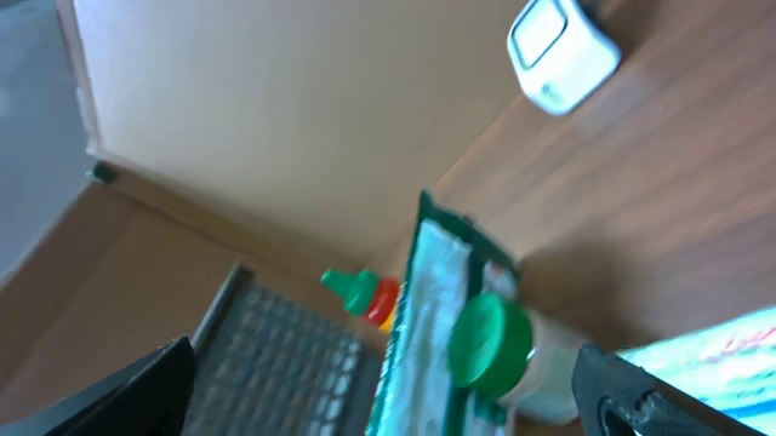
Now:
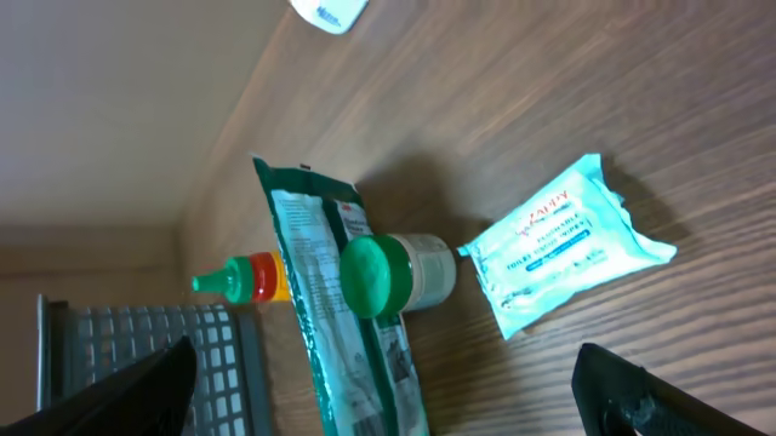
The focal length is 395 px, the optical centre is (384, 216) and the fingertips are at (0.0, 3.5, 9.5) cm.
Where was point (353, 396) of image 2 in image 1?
out of view
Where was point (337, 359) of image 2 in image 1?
[405, 408]
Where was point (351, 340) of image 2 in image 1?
[433, 402]
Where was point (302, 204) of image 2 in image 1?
[447, 245]
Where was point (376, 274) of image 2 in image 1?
[486, 338]
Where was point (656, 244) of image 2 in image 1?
out of view
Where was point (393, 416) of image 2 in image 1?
out of view
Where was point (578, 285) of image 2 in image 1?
out of view
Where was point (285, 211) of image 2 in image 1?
[427, 244]
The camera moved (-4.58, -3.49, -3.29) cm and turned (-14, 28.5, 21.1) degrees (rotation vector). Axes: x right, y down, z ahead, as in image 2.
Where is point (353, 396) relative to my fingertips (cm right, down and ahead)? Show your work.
Match in image 1: out of view, so can't triangulate
Depth by eye: about 29.5 cm
Right of the camera: about -2.3 cm
Down from the camera: about 13.6 cm
Offset = (right, down, depth) - fingertips = (-2.3, 13.6, 29.5) - (0.0, 3.5, 9.5) = (-2.3, 10.1, 20.0) cm
Between the fingers? no
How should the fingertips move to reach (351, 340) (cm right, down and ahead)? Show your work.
Match in image 1: (433, 402)
Lens distortion: small
Corrected for the turn = (433, 402) rotated by (14, -28.5, -21.1) degrees = (282, 306)
Parallax in x = 282 - 351 = -69 px
Pixels from centre = 282 - 384 = -102 px
Depth = (focal length * move right - pixels from centre * move ahead) / parallax = (395 * (-4.58) - (-102) * (-3.29)) / (-69) = (-1809.1 - 335.58) / (-69) = -2144.68 / (-69) = 31.1 cm
Right of the camera = (x - centre x) * depth / focal length = (351 - 384) * 31.1 / 395 = -2.6 cm
Down from the camera = (y - centre y) * depth / focal length = (340 - 216) * 31.1 / 395 = 9.8 cm
Offset = (right, down, depth) - fingertips = (-2.6, 9.8, 31.1) - (0.0, 3.5, 9.5) = (-2.6, 6.3, 21.6) cm
Between the fingers? no
